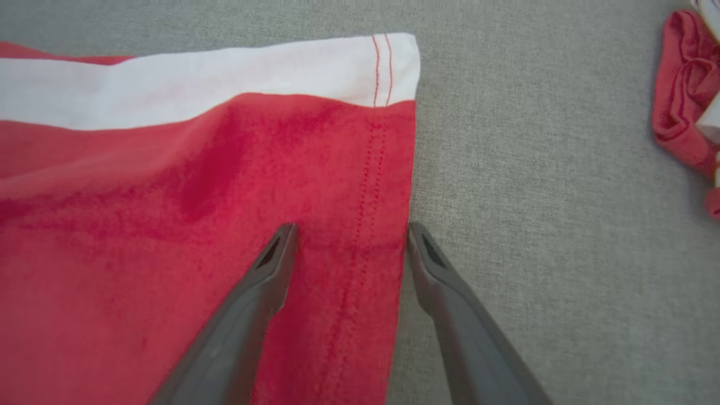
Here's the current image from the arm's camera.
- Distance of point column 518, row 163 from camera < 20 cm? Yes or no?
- Yes
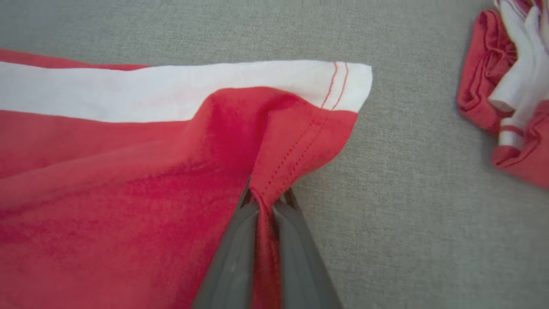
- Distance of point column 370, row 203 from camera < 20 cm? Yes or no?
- Yes
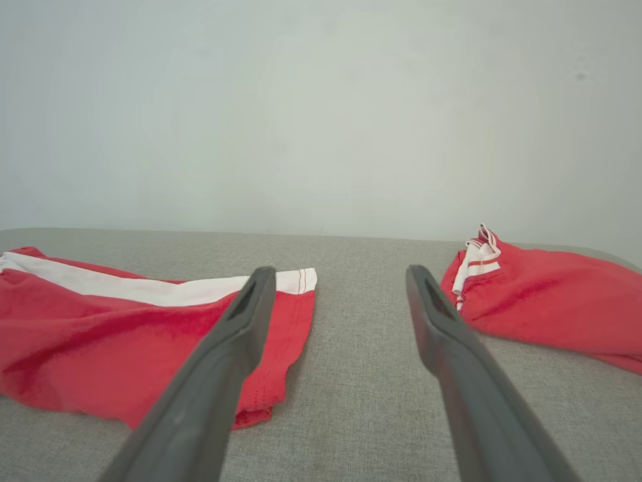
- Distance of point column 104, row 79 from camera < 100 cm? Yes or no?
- Yes
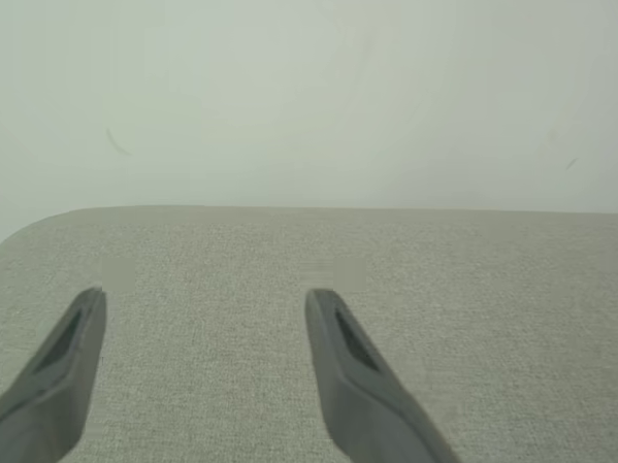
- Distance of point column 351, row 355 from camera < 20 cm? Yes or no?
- Yes
